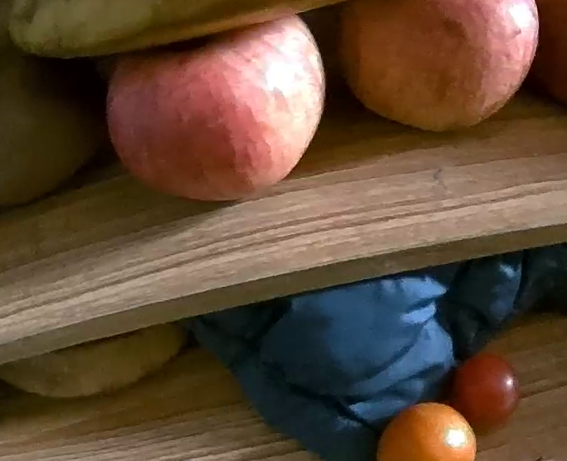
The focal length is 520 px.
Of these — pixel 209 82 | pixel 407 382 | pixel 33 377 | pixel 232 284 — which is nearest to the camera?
pixel 209 82

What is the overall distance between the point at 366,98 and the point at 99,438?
163 mm

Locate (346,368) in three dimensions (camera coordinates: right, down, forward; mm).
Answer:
(20, 44, 162)

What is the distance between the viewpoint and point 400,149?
17.1 centimetres

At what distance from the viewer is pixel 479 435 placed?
0.170 metres

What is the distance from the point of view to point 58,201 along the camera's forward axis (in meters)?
0.178

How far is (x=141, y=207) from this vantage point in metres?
0.170

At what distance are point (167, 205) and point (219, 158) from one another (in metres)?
0.042

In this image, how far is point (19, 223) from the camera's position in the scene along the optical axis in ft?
0.576

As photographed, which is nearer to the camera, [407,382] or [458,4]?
[458,4]

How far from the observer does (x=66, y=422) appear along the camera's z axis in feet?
0.644

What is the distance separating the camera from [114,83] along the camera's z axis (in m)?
0.135

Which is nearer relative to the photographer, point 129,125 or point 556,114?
point 129,125

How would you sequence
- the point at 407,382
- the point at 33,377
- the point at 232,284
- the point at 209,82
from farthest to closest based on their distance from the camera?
the point at 33,377 → the point at 407,382 → the point at 232,284 → the point at 209,82

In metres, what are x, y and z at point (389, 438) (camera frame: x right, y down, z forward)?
(0.033, 0.065, 0.151)

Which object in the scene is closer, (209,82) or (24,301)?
(209,82)

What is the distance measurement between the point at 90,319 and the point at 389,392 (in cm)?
10.1

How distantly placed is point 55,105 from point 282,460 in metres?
0.148

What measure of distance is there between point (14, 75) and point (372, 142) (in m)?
0.126

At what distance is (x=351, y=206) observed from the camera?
0.520 ft

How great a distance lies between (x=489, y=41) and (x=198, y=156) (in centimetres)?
8.8

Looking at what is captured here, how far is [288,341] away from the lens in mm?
163

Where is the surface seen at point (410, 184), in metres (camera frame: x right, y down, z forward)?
(0.040, -0.015, 0.162)
